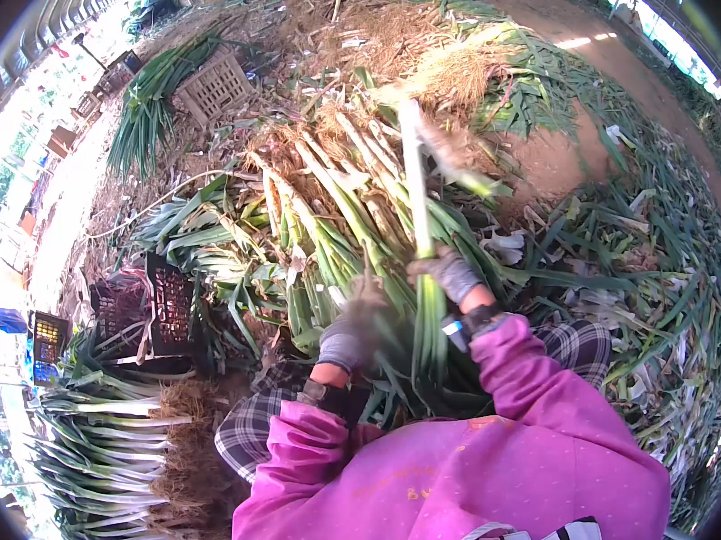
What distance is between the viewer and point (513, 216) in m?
0.851

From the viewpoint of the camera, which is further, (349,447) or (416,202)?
(416,202)

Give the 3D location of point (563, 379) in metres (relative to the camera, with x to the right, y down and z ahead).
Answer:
(0.261, 0.139, 0.264)

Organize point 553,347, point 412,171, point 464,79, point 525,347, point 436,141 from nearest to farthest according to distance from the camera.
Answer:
1. point 525,347
2. point 553,347
3. point 412,171
4. point 436,141
5. point 464,79

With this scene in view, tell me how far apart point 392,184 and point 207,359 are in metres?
0.836

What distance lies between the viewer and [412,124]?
0.511 metres

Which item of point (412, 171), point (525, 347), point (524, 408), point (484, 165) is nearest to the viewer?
point (524, 408)

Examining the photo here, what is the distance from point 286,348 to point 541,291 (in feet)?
2.762

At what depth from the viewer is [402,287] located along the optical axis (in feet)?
1.977

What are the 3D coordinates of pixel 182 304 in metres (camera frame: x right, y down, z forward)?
(-0.624, 0.114, 0.821)

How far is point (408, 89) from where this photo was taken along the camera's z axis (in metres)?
0.812

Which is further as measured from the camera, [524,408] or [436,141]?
[436,141]

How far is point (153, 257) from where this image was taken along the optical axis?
2.292 feet

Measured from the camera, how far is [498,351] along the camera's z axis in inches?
13.68

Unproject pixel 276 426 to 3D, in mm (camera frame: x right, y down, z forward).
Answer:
(-118, 217, 329)

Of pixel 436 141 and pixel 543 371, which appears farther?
pixel 436 141

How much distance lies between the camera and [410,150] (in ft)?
1.662

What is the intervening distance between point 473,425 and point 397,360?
0.270 meters

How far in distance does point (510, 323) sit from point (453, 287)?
0.112 m

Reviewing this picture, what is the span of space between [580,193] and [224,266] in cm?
135.6

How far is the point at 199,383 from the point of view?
757 millimetres

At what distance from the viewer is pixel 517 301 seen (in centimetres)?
77.1

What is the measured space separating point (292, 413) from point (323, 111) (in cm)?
71.9
